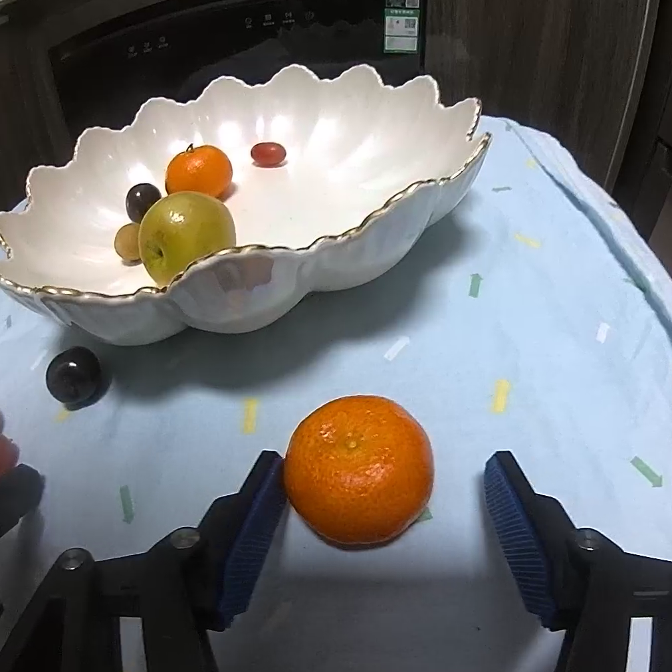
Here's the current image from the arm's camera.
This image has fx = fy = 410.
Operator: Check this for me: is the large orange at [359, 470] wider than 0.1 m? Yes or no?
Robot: No.
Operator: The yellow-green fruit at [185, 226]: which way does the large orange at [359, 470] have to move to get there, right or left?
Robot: Left.
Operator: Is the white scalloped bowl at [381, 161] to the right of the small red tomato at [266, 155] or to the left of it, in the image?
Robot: Right.
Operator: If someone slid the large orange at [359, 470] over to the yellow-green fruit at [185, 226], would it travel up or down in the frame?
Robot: Up.
